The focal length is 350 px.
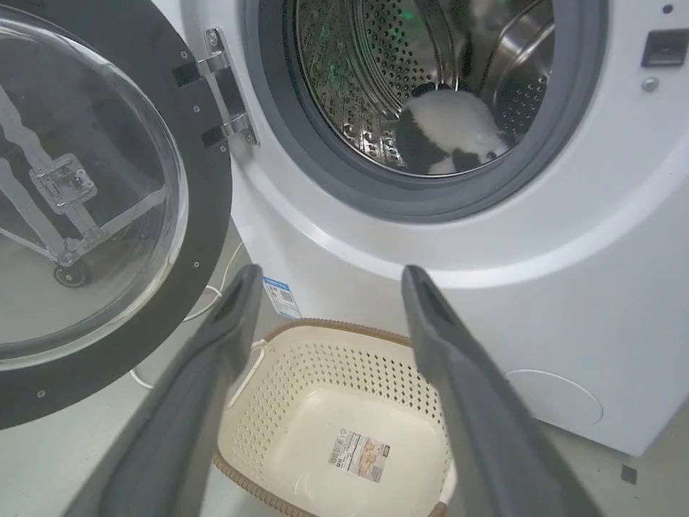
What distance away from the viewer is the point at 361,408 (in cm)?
57.7

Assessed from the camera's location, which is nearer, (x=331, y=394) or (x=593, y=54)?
(x=593, y=54)

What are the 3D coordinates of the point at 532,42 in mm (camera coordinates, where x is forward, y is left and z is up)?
(537, -285, 328)

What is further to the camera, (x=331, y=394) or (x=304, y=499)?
(x=331, y=394)

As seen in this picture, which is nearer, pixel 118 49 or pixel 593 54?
pixel 593 54

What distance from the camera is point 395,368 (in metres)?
0.53

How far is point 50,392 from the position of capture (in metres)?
0.33

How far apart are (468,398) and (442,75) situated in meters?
0.70

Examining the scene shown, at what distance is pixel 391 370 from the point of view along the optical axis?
534 mm

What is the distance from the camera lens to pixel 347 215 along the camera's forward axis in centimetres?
47.0

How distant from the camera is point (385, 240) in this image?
1.501ft

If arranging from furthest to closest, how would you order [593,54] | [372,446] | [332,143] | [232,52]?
[372,446]
[332,143]
[232,52]
[593,54]

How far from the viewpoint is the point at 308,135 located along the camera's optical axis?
453 millimetres

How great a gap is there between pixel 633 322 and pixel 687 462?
29.5 cm

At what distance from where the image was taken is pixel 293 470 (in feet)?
1.71

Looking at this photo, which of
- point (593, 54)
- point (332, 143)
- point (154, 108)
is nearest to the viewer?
point (593, 54)

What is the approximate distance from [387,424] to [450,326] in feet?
1.71

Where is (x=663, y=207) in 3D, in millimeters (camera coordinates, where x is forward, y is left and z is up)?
(256, -227, 37)

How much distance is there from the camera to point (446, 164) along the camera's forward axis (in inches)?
21.39

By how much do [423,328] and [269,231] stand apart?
1.628ft

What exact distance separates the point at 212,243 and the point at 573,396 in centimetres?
48.2

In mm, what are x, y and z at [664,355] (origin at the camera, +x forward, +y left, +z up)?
(329, -293, -88)

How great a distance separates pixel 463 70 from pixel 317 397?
2.079 feet
